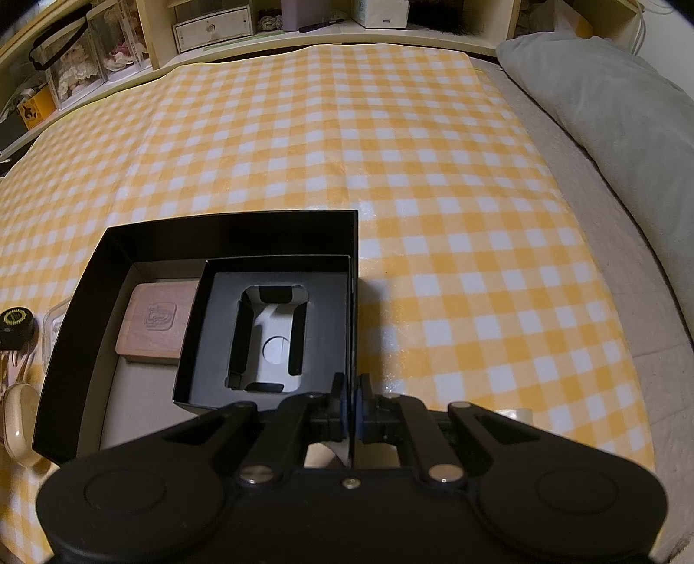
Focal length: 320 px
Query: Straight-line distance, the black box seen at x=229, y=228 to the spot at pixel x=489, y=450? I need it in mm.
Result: 193 mm
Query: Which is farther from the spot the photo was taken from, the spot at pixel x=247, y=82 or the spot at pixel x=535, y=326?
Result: the spot at pixel x=247, y=82
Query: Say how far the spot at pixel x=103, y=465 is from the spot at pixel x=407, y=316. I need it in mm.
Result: 203 mm
